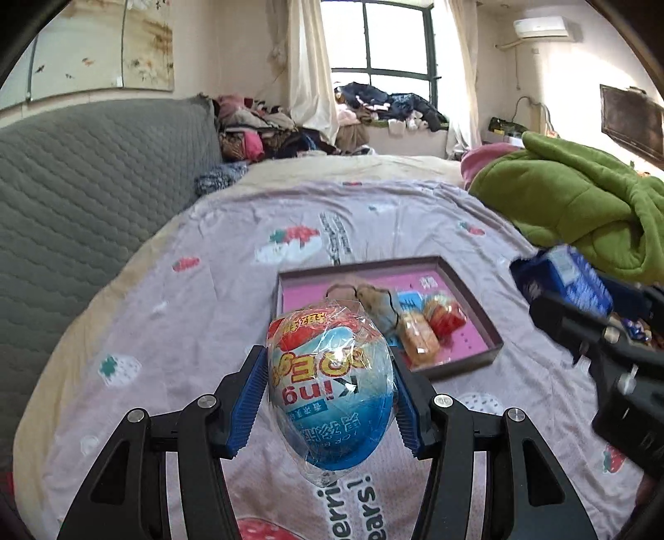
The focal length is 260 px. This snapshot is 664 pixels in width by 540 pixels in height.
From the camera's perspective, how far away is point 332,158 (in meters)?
1.41

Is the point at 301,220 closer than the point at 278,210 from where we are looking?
Yes

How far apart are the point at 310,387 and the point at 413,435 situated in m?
0.04

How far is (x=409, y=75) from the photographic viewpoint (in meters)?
2.41

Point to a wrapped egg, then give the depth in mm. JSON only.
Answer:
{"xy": [330, 386], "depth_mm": 78}

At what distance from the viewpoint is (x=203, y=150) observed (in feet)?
3.81

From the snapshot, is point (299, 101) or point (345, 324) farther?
point (299, 101)

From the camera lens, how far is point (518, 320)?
33.6 centimetres

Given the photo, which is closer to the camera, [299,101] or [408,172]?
[408,172]

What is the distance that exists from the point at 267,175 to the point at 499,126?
9.329 feet

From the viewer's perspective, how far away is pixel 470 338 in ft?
1.06

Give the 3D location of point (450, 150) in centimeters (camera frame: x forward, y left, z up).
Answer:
(241.9, -141.8, 155.3)

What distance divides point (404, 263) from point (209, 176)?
1106 mm

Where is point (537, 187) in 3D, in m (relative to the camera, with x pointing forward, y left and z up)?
(0.507, -0.596, 0.277)

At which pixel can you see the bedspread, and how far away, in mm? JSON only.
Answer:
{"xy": [174, 332], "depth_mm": 356}

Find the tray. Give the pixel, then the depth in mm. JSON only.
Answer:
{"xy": [477, 308], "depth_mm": 342}

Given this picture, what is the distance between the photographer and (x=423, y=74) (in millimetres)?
2372

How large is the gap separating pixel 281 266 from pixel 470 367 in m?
0.37

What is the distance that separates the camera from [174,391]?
272 millimetres

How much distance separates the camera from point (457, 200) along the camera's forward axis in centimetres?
70.4
